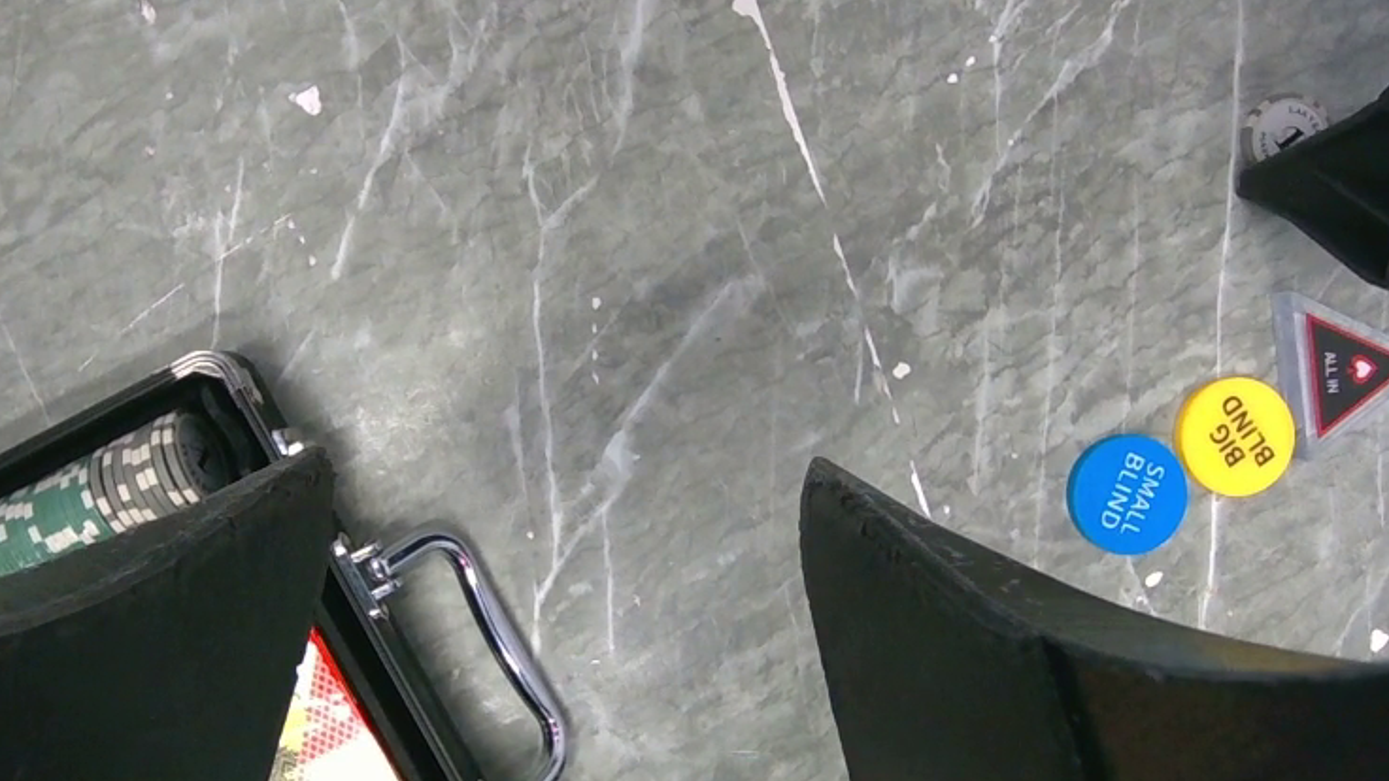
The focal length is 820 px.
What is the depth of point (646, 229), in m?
0.325
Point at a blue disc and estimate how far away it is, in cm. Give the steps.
Pixel: (1127, 478)
Edge pixels: (1069, 494), (1188, 494)
Apparent span = 1188 - 1069 = 119 px
True span ≈ 5.2 cm
Depth = focal length × true span / apparent span = 820 × 5.2 / 119 = 35.8 cm
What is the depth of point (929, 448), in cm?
33.4
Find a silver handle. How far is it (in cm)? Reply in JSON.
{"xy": [382, 563], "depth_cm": 28.9}
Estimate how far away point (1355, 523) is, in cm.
34.8
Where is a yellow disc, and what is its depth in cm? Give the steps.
Pixel: (1233, 427)
Edge pixels: (1234, 378), (1234, 495)
Apparent span = 495 - 378 = 117 px
True span ≈ 4.9 cm
Depth = focal length × true span / apparent span = 820 × 4.9 / 117 = 34.3 cm
